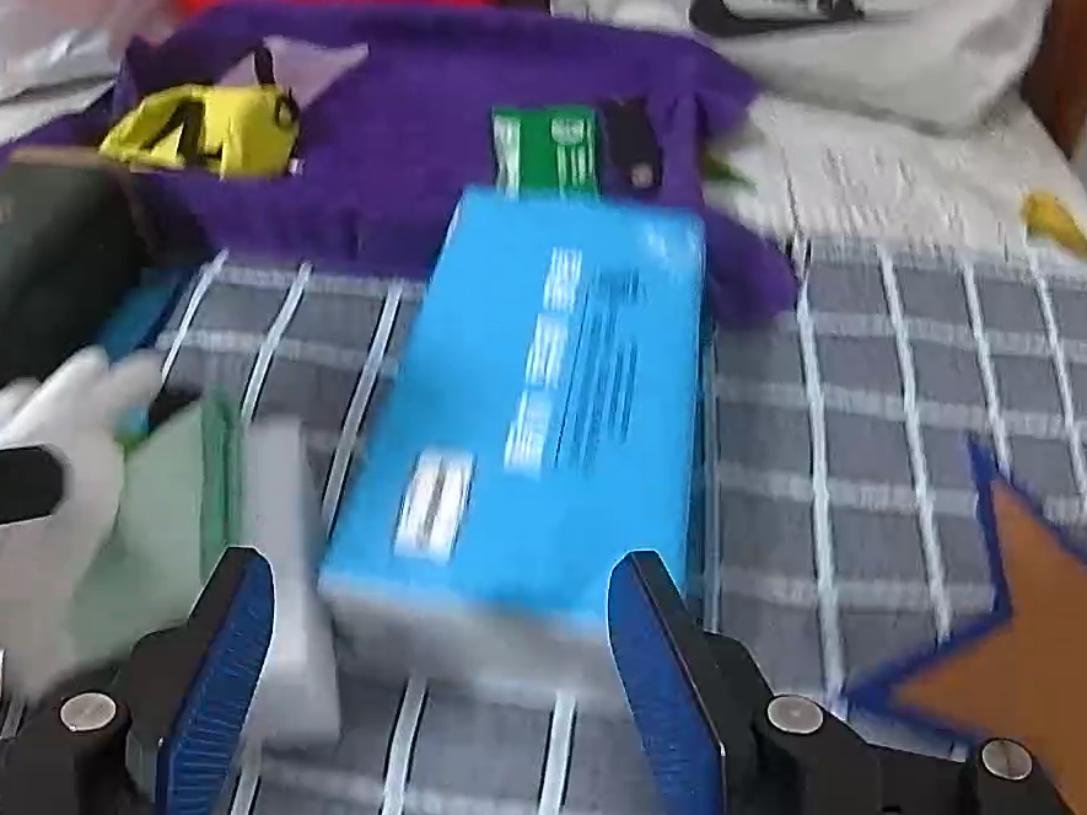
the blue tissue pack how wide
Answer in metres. Approximately 0.086 meters.
